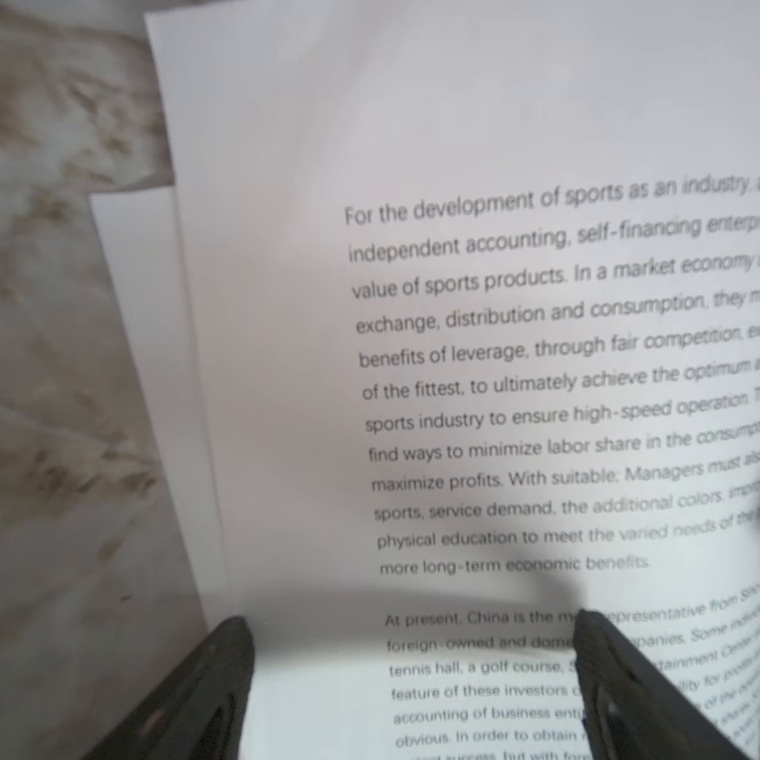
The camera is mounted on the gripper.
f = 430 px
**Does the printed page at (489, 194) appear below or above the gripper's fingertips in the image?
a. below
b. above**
b

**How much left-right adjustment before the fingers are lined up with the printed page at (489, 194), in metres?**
Right by 0.016 m

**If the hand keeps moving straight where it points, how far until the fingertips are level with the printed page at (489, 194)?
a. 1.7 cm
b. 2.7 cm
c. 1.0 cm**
b

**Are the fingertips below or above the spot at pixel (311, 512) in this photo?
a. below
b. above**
a

